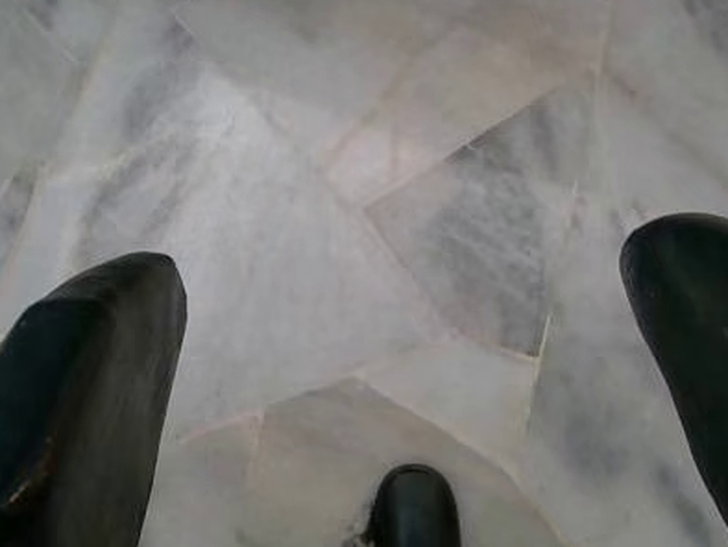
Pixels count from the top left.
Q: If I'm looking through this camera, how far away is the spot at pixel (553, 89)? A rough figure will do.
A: 65 centimeters
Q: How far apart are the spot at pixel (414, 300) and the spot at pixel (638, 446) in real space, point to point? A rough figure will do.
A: 21 centimeters
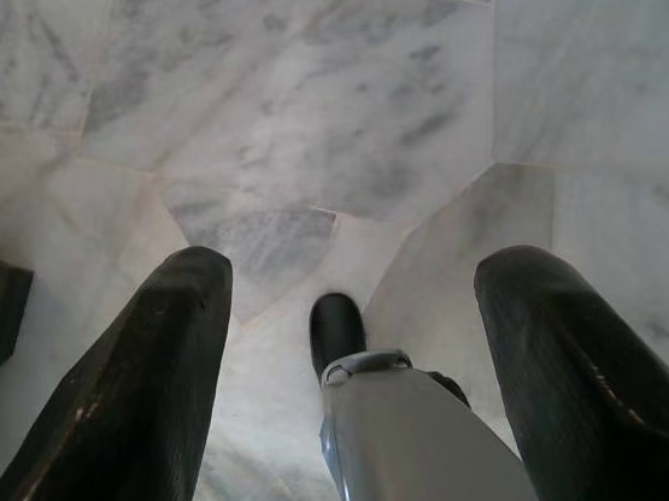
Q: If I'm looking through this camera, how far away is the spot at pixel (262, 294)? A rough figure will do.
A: 64 centimeters
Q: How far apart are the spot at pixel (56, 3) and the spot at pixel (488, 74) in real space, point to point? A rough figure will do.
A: 59 centimeters
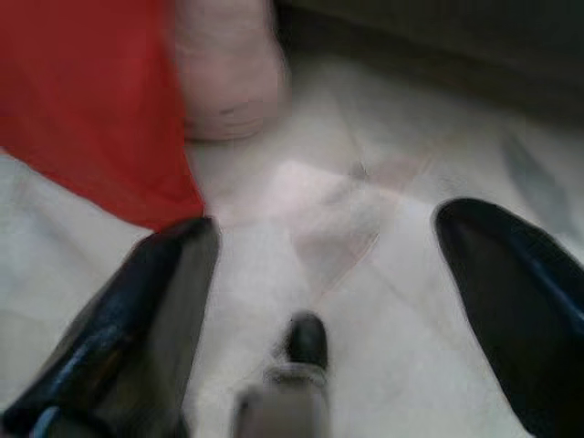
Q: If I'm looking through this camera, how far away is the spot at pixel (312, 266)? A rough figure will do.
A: 64 centimeters
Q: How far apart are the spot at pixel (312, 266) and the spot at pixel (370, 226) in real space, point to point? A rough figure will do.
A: 12 centimeters
